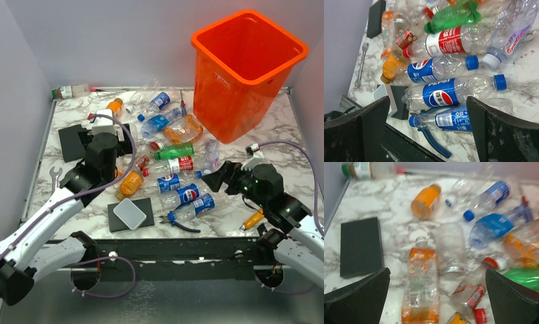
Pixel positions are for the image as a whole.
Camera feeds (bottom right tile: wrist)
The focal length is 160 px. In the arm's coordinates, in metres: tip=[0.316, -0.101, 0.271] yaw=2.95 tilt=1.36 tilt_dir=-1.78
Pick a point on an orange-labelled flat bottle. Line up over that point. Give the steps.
Orange-labelled flat bottle: pixel (419, 287)
Where the gripper would land: (434, 308)
Offset right in the image ~ -0.035 m
Offset up in the image ~ 0.045 m
Image right, in the arm's axes = (cos(yaw), sin(yaw)) = (cos(2.95), sin(2.95)) = (-0.982, 0.190)
Image up, in the arm's axes = (-sin(yaw), cos(yaw)) = (-0.190, -0.982)
Move = offset right * image right + offset up * image up = -0.035 * (-0.982, 0.190) + 0.045 * (-0.190, -0.982) = (0.026, -0.051) m
New position = tip + move = (0.316, -0.101) + (0.026, -0.051) = (0.342, -0.152) m
Length of the move = sqrt(0.026**2 + (-0.051)**2) = 0.057 m
Lined up before moving (within 0.02 m)? 0.057 >= 0.02, so no
